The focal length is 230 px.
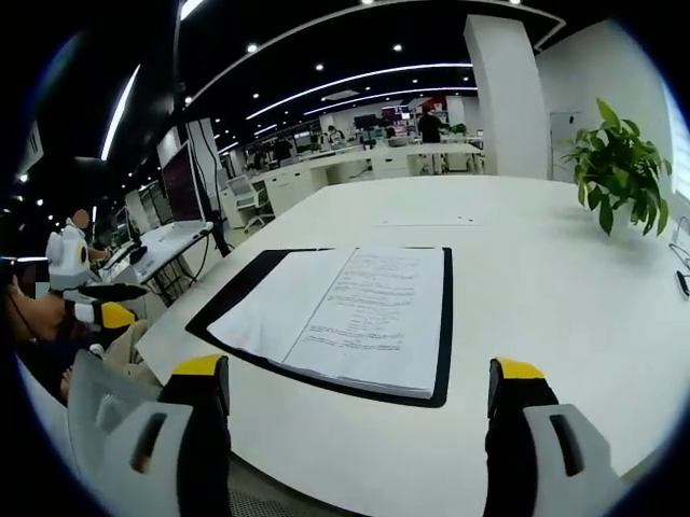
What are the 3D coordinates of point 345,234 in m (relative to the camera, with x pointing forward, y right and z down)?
(0.589, -0.021, -0.078)

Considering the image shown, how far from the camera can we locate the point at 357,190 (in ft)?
3.264

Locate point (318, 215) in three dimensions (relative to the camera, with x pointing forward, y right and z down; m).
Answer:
(0.779, -0.123, -0.170)

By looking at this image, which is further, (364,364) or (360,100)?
(360,100)

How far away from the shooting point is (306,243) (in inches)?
23.14

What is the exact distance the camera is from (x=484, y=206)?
0.583 metres

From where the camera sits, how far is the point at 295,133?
5.378m

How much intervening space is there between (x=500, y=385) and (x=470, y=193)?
789 mm

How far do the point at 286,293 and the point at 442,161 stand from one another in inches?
190.16

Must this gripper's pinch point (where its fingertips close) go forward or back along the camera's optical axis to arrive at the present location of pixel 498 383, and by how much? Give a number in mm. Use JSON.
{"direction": "back", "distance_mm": 55}

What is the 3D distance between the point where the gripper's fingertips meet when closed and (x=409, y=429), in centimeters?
11.8

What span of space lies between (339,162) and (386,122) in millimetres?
2852

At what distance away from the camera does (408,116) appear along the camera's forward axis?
4222 millimetres

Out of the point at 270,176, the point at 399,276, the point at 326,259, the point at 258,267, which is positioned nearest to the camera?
the point at 399,276

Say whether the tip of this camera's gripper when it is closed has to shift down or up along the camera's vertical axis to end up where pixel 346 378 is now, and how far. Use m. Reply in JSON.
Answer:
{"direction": "down", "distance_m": 0.064}

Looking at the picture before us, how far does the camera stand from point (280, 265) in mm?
508

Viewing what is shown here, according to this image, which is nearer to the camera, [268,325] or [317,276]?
[268,325]

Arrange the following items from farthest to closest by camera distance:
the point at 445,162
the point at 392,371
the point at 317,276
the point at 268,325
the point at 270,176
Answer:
the point at 445,162 → the point at 270,176 → the point at 317,276 → the point at 268,325 → the point at 392,371

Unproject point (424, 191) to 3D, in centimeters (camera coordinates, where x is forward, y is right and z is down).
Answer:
(80.2, 26.6, -27.7)

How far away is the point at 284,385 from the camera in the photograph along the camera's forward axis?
0.243m

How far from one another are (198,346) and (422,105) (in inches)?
283.68

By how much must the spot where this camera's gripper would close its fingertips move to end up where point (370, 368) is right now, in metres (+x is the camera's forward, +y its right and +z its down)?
(0.107, 0.014, 0.054)

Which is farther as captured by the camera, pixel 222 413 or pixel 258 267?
pixel 258 267

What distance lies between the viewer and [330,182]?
3292 millimetres

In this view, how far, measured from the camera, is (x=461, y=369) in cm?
21.3

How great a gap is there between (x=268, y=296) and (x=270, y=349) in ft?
0.461

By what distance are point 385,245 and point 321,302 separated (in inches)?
8.30
